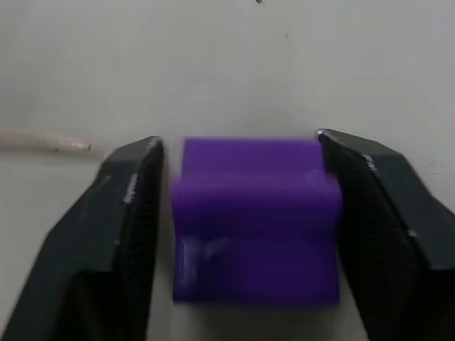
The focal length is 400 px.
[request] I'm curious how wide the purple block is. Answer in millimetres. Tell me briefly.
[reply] The purple block has a width of 31 millimeters.
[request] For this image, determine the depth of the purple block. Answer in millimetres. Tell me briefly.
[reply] Measured from the camera, the purple block is 76 millimeters away.
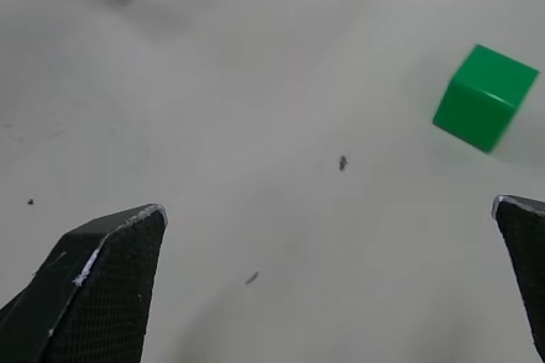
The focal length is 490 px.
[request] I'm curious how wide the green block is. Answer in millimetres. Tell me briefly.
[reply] The green block has a width of 29 millimeters.
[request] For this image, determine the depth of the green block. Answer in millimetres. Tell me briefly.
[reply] Measured from the camera, the green block is 199 millimeters away.
